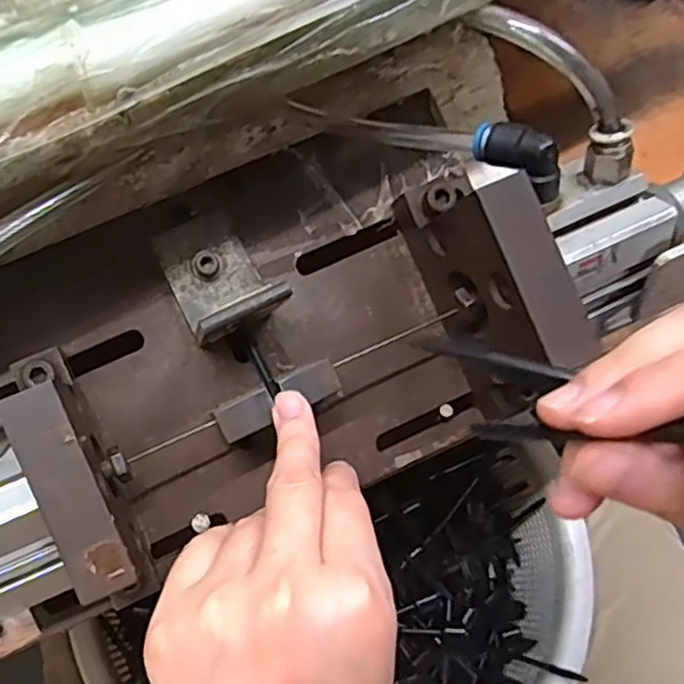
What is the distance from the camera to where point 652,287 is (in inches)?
11.42

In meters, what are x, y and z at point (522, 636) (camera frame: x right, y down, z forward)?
(0.128, 0.215, 0.509)

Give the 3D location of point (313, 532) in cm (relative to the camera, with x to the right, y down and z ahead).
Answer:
(-0.9, 5.7, 20.2)

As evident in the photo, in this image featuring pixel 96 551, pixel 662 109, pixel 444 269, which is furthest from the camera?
pixel 662 109

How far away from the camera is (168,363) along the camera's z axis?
0.287 m

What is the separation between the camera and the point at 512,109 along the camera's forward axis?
0.358 metres

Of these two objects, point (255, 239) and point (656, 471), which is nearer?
point (656, 471)

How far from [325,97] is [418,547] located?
26.7 cm

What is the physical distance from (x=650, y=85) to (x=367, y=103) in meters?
0.175

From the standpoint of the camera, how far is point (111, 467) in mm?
244

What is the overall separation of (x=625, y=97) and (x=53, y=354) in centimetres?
33.2

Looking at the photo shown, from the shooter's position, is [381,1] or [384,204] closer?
[381,1]

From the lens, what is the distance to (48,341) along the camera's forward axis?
275 mm

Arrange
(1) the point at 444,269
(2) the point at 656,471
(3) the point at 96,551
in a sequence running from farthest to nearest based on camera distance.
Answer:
(1) the point at 444,269, (3) the point at 96,551, (2) the point at 656,471

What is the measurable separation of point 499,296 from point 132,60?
14.8cm

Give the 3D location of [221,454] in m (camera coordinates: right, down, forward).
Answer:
(-0.052, 0.048, 0.288)

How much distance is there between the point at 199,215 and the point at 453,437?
0.146 m

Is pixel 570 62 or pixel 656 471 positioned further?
pixel 570 62

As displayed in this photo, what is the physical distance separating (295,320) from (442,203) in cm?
7.6

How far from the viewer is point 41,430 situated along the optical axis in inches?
8.13

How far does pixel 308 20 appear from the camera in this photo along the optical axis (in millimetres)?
232

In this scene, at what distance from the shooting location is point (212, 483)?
11.26 inches

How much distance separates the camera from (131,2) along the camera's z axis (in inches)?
8.46
